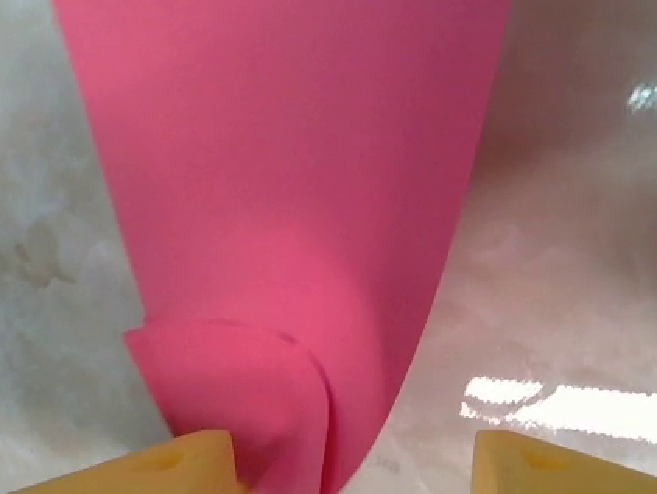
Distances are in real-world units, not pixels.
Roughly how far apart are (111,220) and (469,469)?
0.452 feet

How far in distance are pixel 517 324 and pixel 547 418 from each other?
21 mm

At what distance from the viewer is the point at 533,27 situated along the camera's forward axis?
0.345ft

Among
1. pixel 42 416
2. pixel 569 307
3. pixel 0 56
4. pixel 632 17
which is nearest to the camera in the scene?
pixel 632 17

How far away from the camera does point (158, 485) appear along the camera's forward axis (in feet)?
0.242

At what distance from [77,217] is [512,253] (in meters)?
0.162

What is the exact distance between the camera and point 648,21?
9.4cm

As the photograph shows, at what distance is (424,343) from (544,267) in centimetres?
3.6

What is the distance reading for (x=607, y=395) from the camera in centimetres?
11.7

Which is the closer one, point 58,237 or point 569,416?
point 569,416

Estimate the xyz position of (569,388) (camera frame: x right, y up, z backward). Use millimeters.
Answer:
(48, -28, -122)

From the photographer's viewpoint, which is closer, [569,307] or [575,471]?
[575,471]

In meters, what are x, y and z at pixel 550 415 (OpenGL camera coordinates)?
(0.046, -0.035, -0.126)

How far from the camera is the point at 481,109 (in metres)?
0.113

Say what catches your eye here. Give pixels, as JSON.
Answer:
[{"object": "paper", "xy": [288, 128]}]

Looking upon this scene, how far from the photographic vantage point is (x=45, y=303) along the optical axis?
25.7cm

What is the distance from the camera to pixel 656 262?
104 millimetres

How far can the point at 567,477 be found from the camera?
0.073 m
